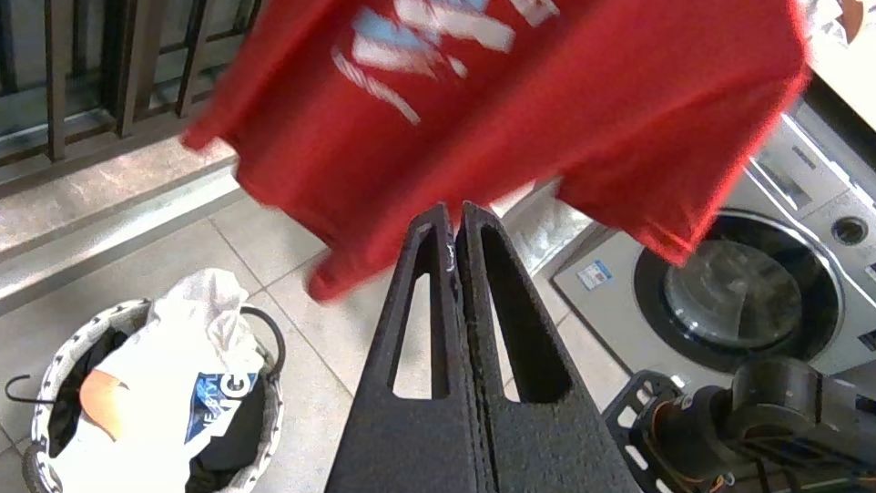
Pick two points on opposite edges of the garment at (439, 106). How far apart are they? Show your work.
Actual size ≈ 55.4 cm
Edge pixels: (209, 106), (786, 106)
Size in pixels = 786 - 209 = 577 px
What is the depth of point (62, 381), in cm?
84.1
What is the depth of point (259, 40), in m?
0.599
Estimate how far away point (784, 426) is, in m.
0.485
